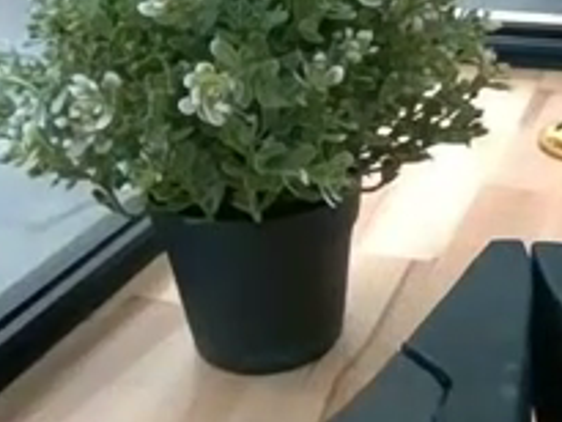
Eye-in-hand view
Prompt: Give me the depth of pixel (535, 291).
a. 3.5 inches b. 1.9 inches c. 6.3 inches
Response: a

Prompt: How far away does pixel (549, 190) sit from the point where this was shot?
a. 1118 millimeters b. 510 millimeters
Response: b

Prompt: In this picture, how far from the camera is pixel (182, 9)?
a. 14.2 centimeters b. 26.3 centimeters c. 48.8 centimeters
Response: b

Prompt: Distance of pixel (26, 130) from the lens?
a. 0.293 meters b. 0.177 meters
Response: a

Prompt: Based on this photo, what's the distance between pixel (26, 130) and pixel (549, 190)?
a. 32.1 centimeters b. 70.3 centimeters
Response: a

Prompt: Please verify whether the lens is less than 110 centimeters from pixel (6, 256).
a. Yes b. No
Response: b

